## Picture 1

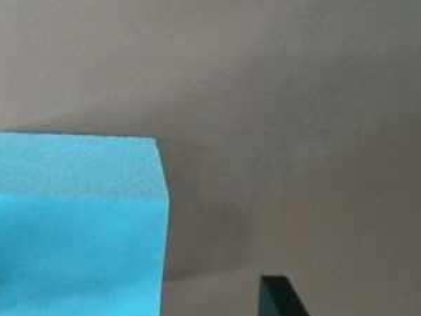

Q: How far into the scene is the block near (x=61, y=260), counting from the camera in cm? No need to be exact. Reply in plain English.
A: Roughly 15 cm.
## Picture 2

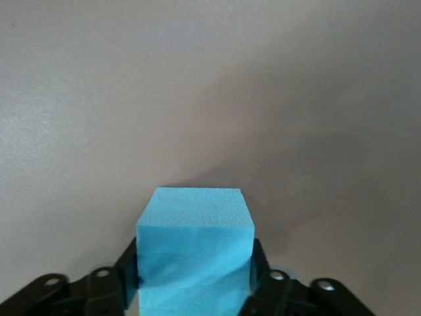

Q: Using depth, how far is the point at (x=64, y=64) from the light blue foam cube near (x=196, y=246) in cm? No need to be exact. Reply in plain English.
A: ~13 cm
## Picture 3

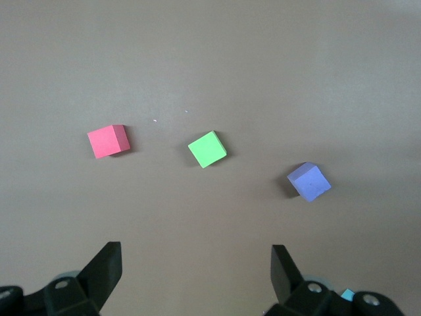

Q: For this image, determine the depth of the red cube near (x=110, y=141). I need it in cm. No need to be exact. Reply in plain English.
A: Its depth is about 56 cm.
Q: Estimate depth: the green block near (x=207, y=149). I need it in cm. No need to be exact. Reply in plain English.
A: It's roughly 54 cm from the lens.
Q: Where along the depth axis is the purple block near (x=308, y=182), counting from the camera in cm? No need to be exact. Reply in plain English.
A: Approximately 54 cm.
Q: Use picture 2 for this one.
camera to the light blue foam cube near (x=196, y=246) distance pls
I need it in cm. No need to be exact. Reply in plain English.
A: 13 cm or so.
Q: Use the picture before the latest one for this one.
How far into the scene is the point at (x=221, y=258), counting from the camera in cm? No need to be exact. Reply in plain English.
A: Somewhere near 13 cm.
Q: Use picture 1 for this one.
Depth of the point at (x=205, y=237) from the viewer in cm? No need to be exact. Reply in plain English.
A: Estimated at 22 cm.
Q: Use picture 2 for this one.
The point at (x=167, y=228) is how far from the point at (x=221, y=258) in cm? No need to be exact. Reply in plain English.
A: My estimate is 3 cm.
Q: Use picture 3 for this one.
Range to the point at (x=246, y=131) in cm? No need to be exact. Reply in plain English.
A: I'd estimate 59 cm.
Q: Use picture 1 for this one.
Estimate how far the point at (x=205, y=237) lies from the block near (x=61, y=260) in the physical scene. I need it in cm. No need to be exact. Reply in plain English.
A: Around 8 cm, point to point.
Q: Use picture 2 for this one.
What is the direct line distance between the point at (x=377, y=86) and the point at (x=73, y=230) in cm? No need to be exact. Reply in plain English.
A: Straight line: 23 cm.
